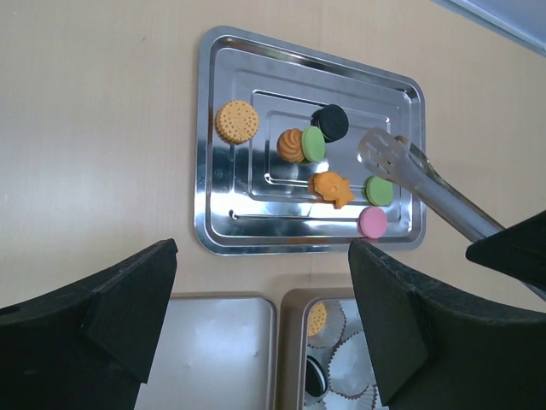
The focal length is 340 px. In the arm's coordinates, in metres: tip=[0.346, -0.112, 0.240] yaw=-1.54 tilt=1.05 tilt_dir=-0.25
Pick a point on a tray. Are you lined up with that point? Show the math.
Tray: pixel (205, 154)
Where the gripper would land if it went straight down: (176, 244)
Error right in the picture: about 0.025 m
Error up in the picture: about 0.097 m
Picture right, in the arm's axes = (cos(yaw), sin(yaw)) = (cos(-1.54), sin(-1.54)) = (0.031, -1.000)
Picture up, in the arm's axes = (-sin(yaw), cos(yaw)) = (1.000, 0.031)
Move = error right * picture right + error up * picture up = 0.025 * (0.031, -1.000) + 0.097 * (1.000, 0.031) = (0.098, -0.022) m
Target = tip + move = (0.346, -0.112) + (0.098, -0.022) = (0.444, -0.134) m
Distance to move = sqrt(0.098^2 + (-0.022)^2) = 0.100 m
Lined up (within 0.02 m)? 0.100 >= 0.02, so no
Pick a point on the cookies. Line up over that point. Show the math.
Cookies: pixel (333, 189)
Where the gripper would land if it went straight down: (176, 244)
Error right in the picture: about 0.188 m
Error up in the picture: about 0.068 m
Picture right, in the arm's axes = (cos(yaw), sin(yaw)) = (cos(-1.54), sin(-1.54)) = (0.031, -1.000)
Picture up, in the arm's axes = (-sin(yaw), cos(yaw)) = (1.000, 0.031)
Move = error right * picture right + error up * picture up = 0.188 * (0.031, -1.000) + 0.068 * (1.000, 0.031) = (0.074, -0.186) m
Target = tip + move = (0.346, -0.112) + (0.074, -0.186) = (0.420, -0.298) m
Distance to move = sqrt(0.074^2 + (-0.186)^2) = 0.200 m
Already lined up (within 0.02 m)? 0.200 >= 0.02, so no
